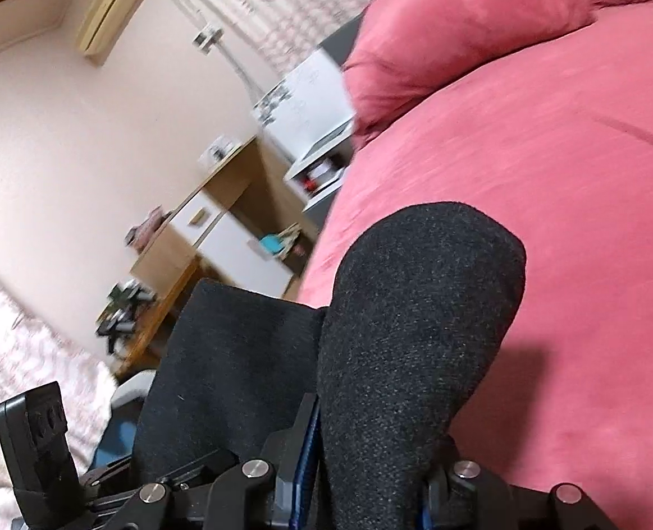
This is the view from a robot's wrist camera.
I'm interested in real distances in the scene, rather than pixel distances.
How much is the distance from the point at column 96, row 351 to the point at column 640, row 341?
~68.1 in
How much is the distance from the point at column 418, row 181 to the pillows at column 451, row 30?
~23.7 in
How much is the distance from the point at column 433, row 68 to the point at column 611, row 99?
~24.2 in
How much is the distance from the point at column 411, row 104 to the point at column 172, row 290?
~39.9 in
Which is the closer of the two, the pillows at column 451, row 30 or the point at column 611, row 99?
the point at column 611, row 99
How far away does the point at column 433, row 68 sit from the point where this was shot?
~32.6 in
